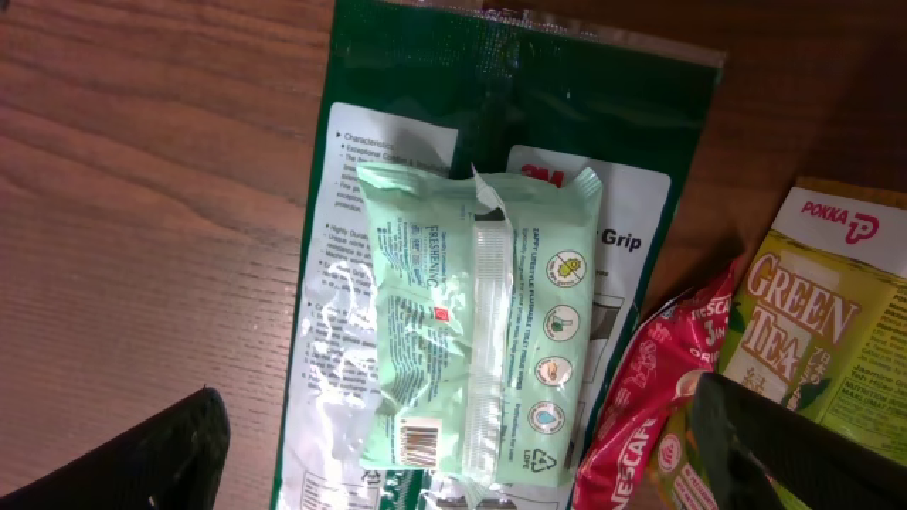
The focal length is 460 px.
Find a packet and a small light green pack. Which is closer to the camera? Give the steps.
Packet: at (675, 344), depth: about 17.1 cm
Small light green pack: at (483, 240), depth: about 14.6 cm
Depths: 14.6 < 17.1
Closer to the camera: small light green pack
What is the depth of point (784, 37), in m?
0.155
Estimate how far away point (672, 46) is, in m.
0.159
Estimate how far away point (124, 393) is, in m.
0.223
